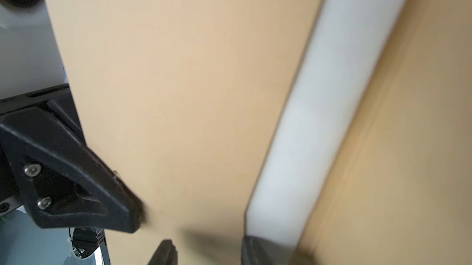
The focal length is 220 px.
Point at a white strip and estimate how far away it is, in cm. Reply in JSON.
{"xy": [316, 117], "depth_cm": 5.4}
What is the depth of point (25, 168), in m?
0.104
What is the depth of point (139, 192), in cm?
9.7
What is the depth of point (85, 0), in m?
0.062
